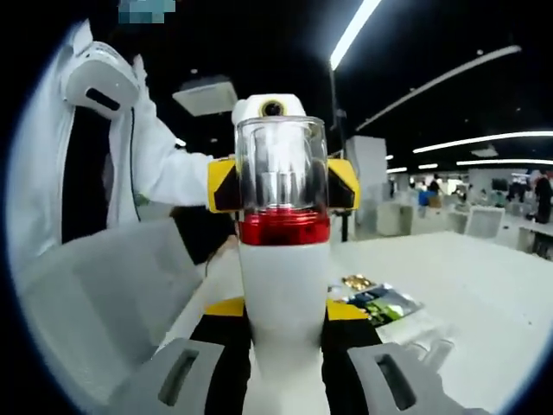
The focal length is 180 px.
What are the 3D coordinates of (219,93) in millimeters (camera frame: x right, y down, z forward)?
(-974, -1736, 2051)

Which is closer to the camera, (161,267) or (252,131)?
(252,131)

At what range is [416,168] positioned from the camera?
13.381 ft

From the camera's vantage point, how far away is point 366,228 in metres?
3.913

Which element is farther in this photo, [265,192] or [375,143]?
[375,143]

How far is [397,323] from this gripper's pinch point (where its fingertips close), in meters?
0.190

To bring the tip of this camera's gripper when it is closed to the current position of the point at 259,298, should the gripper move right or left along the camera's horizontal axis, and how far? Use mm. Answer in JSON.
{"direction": "left", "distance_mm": 24}

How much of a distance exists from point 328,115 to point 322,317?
0.674m

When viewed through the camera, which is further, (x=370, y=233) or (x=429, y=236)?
(x=370, y=233)

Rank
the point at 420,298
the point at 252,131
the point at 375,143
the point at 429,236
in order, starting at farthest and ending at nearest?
the point at 375,143 → the point at 429,236 → the point at 420,298 → the point at 252,131

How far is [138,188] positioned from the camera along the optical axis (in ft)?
1.044

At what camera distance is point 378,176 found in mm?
3974

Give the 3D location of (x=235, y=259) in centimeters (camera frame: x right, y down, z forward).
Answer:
(-16.6, 13.9, 54.8)

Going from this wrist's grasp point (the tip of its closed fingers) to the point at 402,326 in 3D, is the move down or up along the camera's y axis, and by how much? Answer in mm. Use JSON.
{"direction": "down", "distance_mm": 101}

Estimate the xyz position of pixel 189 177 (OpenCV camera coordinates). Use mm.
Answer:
(-217, -83, 355)

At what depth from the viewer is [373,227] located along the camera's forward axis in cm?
378.7

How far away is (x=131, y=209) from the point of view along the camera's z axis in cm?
27.4

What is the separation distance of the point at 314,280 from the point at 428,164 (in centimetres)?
556.3

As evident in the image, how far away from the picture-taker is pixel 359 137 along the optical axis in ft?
13.285

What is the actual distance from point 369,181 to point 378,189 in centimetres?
38.4

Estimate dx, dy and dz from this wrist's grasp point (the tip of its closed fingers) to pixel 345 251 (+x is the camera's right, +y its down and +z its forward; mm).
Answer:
(188, 69, 482)

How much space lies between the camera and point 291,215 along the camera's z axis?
0.220 feet

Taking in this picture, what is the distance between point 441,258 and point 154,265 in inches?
30.84

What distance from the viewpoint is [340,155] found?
0.716 m

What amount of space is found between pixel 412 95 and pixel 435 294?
324.5 centimetres

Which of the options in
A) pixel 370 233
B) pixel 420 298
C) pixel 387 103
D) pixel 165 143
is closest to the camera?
pixel 420 298

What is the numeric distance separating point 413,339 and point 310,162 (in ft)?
0.851
